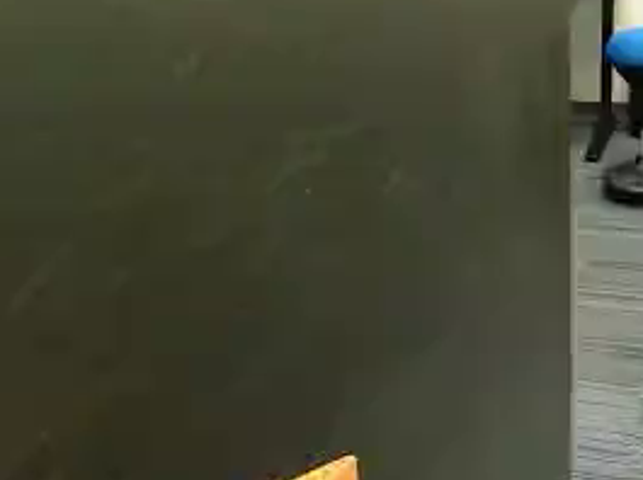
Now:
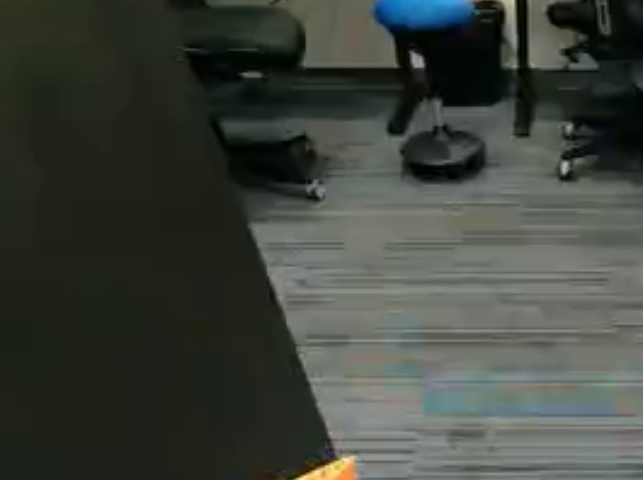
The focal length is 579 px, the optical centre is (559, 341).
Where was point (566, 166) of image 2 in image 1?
out of view
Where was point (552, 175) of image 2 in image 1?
out of view
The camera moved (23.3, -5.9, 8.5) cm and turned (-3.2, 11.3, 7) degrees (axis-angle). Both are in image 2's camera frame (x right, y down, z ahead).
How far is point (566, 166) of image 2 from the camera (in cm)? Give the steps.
Same point in image 1: out of view, so can't triangulate
Depth ≈ 219.8 cm
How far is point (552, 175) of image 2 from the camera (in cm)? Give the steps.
Same point in image 1: out of view, so can't triangulate
Depth ≈ 222.7 cm
